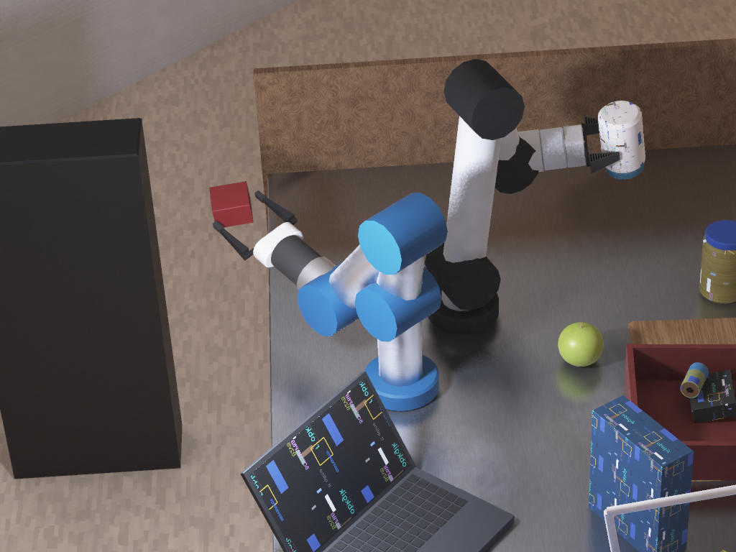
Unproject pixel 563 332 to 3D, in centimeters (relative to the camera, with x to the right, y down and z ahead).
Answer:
(34.1, 9.8, 329.9)

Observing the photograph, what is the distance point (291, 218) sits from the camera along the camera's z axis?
133.25 inches

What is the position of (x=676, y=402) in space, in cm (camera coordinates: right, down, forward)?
(52.5, 21.5, 322.5)

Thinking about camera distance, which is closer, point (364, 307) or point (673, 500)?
point (673, 500)

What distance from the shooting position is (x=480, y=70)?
318.9 cm

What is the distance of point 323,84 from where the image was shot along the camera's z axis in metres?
3.743

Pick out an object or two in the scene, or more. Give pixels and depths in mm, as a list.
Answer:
- box [639, 474]: 2861 mm
- battery [694, 380]: 3159 mm

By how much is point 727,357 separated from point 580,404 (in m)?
0.262

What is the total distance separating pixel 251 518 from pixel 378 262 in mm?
1122

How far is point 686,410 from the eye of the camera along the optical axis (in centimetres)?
320.8

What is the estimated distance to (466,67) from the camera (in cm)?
320.3

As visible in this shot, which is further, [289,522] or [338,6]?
[338,6]

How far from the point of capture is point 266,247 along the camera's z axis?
10.922 ft

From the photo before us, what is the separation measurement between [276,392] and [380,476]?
324mm

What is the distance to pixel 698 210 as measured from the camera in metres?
3.687

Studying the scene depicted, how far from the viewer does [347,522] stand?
9.841 ft

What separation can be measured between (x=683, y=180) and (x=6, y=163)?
1333 millimetres
